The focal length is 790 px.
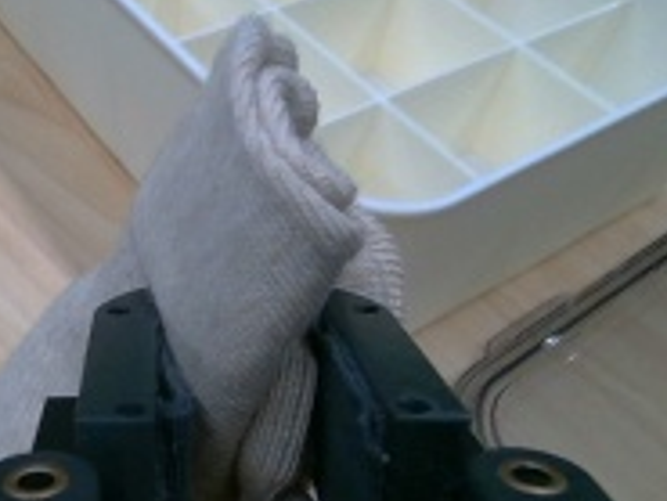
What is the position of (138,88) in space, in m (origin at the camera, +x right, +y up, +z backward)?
(-0.060, 0.050, -0.238)

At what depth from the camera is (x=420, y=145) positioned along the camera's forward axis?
0.824 feet

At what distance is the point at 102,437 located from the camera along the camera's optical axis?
6.8cm

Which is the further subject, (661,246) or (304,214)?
(661,246)

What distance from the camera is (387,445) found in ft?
0.24

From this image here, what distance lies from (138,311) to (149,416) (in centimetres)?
2.5

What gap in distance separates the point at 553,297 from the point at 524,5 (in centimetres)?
14.5

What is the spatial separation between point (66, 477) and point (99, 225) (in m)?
0.21

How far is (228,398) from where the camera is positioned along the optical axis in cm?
8.9

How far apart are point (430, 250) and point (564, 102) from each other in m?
0.11

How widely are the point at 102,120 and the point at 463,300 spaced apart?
13.9 cm

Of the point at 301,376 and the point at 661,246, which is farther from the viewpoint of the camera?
the point at 661,246

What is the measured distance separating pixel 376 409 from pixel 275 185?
28mm

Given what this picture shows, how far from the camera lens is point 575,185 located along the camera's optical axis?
0.25 meters

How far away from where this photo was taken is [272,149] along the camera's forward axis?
9.0 cm

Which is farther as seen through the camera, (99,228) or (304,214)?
(99,228)

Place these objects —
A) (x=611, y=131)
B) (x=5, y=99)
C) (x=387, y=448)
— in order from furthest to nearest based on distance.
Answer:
1. (x=5, y=99)
2. (x=611, y=131)
3. (x=387, y=448)

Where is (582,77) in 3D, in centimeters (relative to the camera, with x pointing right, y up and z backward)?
(9.6, 6.8, -34.5)

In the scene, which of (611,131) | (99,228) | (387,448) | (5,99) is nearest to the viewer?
(387,448)

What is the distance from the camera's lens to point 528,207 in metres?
0.23

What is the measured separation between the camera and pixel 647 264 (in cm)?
29.8

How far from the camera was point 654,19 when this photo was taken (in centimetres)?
32.5

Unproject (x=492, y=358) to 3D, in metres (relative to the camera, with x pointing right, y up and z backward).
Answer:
(0.047, -0.034, -0.256)
